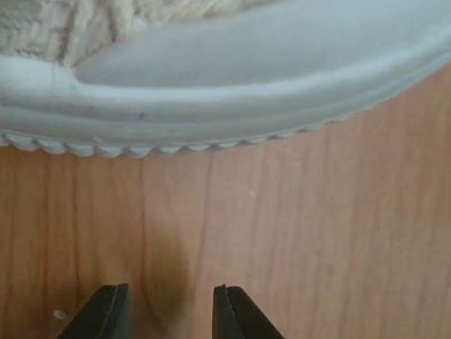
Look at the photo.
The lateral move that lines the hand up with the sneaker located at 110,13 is 0.3 in left.
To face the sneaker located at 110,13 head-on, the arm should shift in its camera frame up.
